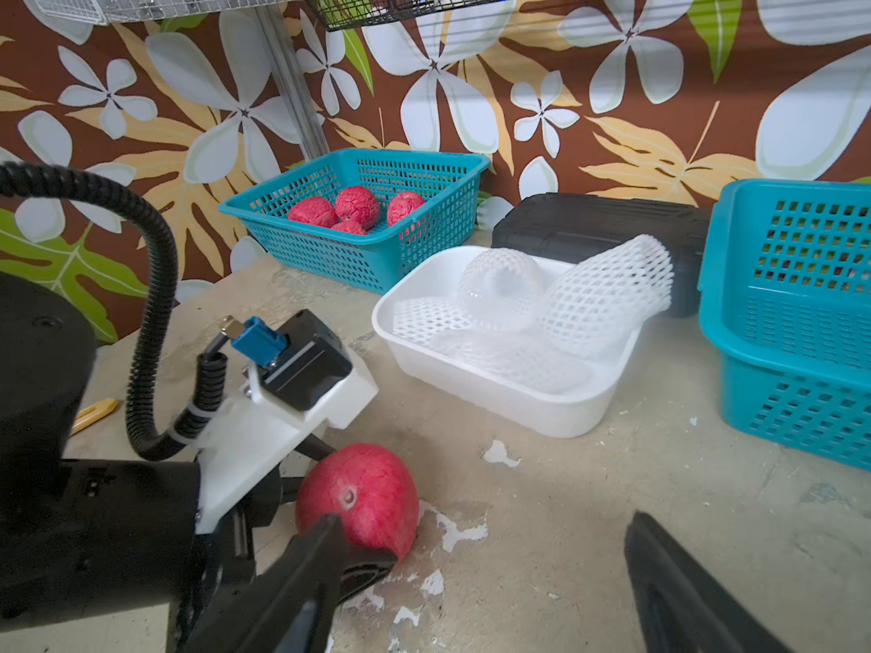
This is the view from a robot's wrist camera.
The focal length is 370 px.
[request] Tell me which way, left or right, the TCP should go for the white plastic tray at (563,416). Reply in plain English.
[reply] In this image, the white plastic tray sits on the gripper's right.
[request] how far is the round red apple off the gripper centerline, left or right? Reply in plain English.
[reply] The off-center distance of the round red apple from the gripper centerline is 77 mm left.
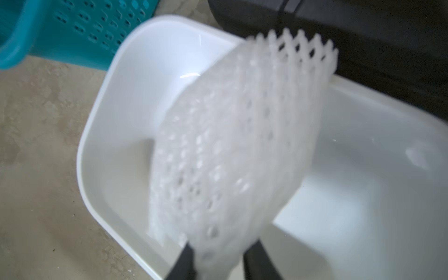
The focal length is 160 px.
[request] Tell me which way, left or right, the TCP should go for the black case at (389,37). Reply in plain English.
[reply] In this image, the black case sits on the gripper's right.
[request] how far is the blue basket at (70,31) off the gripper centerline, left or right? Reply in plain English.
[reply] The off-center distance of the blue basket from the gripper centerline is 125 mm left.
